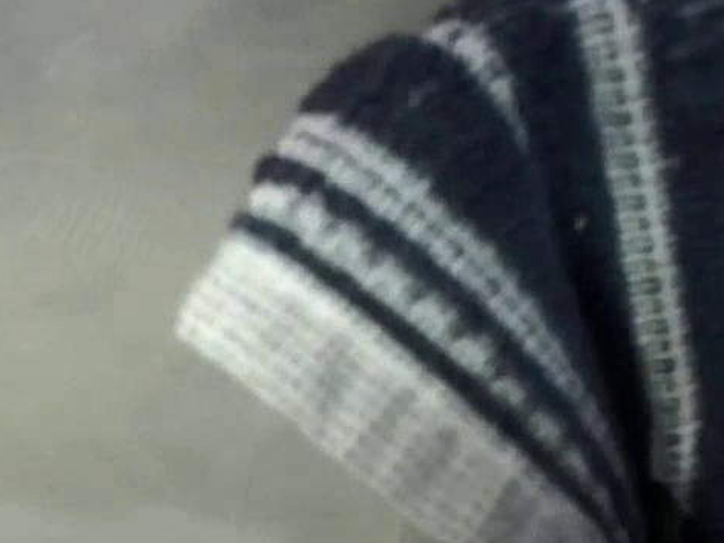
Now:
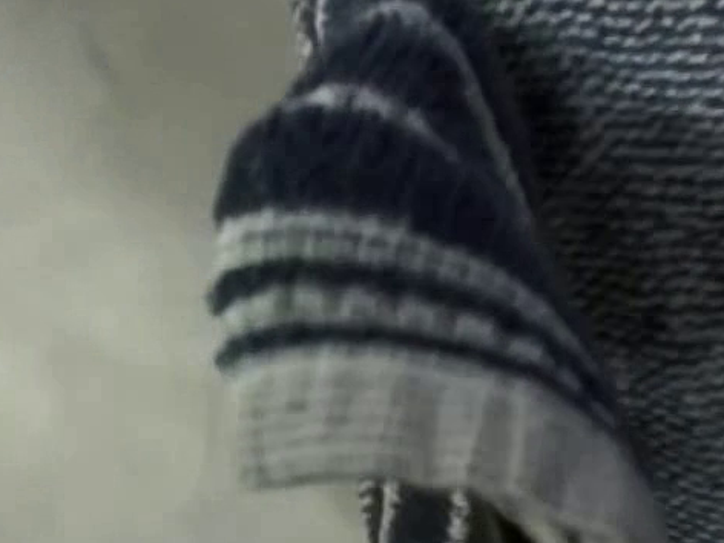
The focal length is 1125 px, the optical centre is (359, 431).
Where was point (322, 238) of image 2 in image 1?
moved
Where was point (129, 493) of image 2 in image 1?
out of view
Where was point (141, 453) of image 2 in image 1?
out of view
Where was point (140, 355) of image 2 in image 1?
out of view
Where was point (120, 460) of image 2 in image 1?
out of view
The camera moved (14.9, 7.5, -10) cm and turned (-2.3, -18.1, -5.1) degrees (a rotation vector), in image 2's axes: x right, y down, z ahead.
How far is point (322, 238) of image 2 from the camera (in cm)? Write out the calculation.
Same point in image 1: it moved, so can't triangulate
Estimated depth ≈ 14.5 cm
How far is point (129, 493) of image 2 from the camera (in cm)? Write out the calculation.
Same point in image 1: out of view, so can't triangulate
Estimated depth ≈ 29.7 cm
